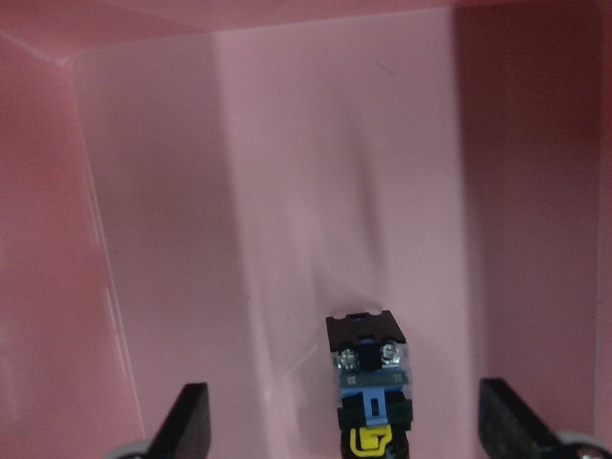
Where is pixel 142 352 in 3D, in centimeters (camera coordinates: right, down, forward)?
(-7.5, 5.5, 20.2)

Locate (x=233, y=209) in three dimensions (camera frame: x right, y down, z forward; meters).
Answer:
(-0.032, -0.009, 0.191)

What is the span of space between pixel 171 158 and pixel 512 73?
146 mm

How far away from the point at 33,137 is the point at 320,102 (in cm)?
12.0

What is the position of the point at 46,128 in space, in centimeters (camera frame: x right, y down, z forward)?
(-10.8, -4.2, 18.3)

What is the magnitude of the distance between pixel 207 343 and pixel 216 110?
0.338 feet

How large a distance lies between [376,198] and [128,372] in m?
0.137

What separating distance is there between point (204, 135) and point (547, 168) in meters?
0.147

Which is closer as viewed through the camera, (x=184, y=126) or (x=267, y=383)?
(x=184, y=126)

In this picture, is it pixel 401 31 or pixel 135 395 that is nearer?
pixel 401 31

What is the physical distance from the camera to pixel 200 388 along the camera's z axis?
14.0 centimetres

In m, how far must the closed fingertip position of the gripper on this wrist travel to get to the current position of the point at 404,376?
0.026

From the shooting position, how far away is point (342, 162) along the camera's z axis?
0.189 metres

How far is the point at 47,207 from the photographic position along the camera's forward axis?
189 millimetres

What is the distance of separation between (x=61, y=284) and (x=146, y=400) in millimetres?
66

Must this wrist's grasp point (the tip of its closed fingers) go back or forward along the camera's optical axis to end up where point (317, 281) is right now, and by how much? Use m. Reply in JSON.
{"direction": "forward", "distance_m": 0.037}

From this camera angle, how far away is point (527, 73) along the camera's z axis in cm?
18.4

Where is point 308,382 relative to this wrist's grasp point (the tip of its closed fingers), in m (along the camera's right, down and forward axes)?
(-0.012, 0.013, 0.046)

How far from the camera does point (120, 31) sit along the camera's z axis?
6.87 inches

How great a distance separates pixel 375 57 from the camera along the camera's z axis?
0.595 ft

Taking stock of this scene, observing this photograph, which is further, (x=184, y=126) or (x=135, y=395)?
(x=135, y=395)

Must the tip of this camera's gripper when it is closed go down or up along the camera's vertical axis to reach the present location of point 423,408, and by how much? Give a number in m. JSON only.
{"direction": "down", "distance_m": 0.027}

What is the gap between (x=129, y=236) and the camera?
7.57 inches

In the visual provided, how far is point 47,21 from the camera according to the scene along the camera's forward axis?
17.5 cm

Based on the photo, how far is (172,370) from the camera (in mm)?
204
